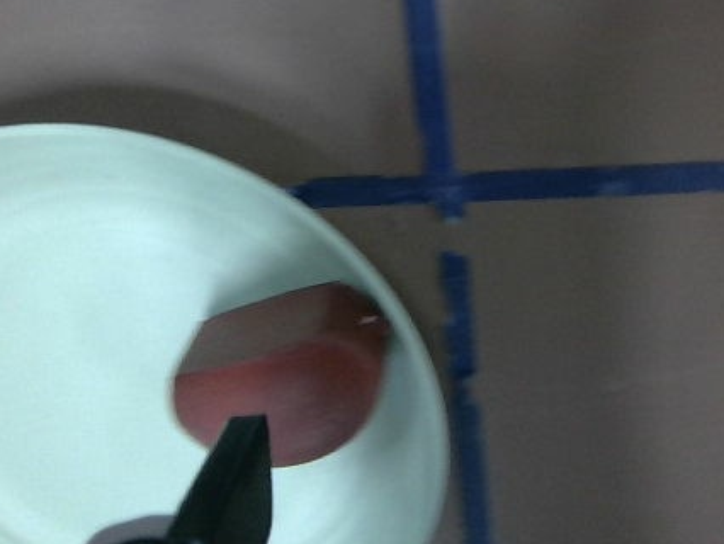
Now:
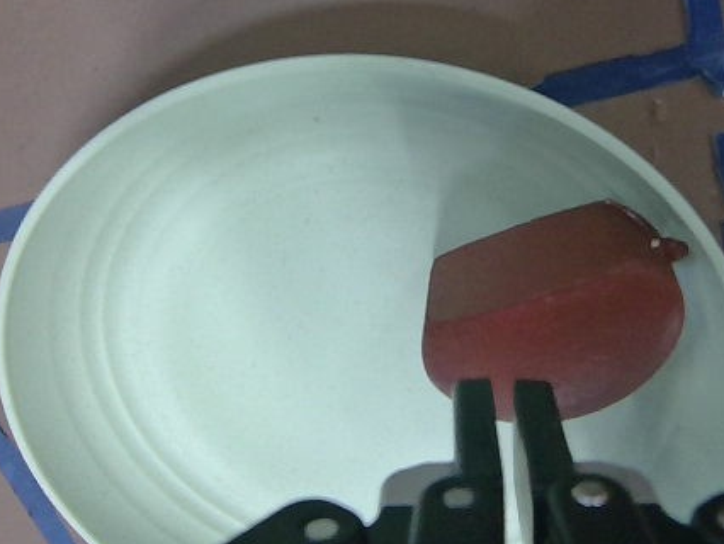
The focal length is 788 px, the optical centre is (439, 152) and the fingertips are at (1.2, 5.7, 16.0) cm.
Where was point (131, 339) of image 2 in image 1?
out of view
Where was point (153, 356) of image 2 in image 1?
out of view
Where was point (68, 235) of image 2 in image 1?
out of view
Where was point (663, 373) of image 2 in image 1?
[368, 437]
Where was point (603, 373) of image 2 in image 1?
[304, 423]
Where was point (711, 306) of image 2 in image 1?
[411, 384]
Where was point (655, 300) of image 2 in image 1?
[352, 366]
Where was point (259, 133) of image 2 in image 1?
[59, 179]
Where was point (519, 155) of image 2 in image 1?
[275, 238]
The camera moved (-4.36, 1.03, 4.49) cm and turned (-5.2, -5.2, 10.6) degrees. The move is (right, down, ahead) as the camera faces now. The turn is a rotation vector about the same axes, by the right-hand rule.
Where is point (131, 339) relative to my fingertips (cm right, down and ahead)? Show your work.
Match in image 1: out of view, so can't triangulate
Depth ≈ 22.5 cm
Right of the camera = (x - centre x) · depth / focal length = (131 - 439) · 22.5 / 788 = -8.8 cm
Down from the camera = (y - centre y) · depth / focal length = (339 - 152) · 22.5 / 788 = 5.3 cm
Offset = (right, down, depth) - fingertips = (-8.8, 5.3, 22.5) - (1.2, 5.7, 16.0) = (-10.0, -0.4, 6.5) cm
Between the fingers? no
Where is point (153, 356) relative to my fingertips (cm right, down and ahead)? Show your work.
Match in image 1: out of view, so can't triangulate
Depth ≈ 22.8 cm
Right of the camera = (x - centre x) · depth / focal length = (153 - 439) · 22.8 / 788 = -8.3 cm
Down from the camera = (y - centre y) · depth / focal length = (356 - 152) · 22.8 / 788 = 5.9 cm
Offset = (right, down, depth) - fingertips = (-8.3, 5.9, 22.8) - (1.2, 5.7, 16.0) = (-9.5, 0.2, 6.8) cm
Between the fingers? no
